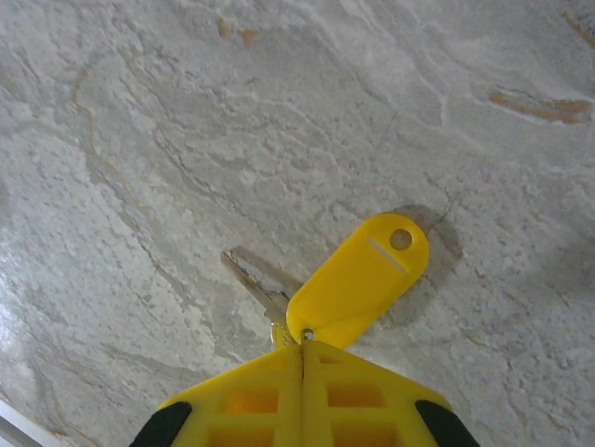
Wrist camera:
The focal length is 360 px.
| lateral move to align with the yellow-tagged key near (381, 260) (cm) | right 2.2 |
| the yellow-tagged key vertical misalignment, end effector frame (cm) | up 2.0 |
